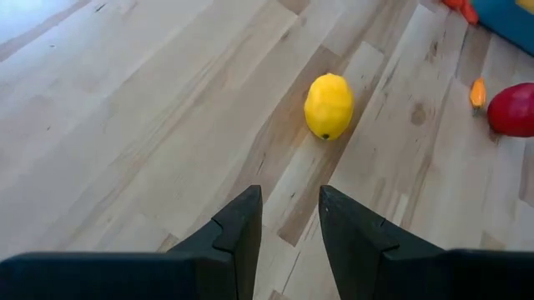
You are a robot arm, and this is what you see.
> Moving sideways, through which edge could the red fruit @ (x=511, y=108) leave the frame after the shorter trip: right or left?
right
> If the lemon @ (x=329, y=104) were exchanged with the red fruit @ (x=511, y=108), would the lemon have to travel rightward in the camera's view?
yes
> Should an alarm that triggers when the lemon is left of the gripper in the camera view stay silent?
yes
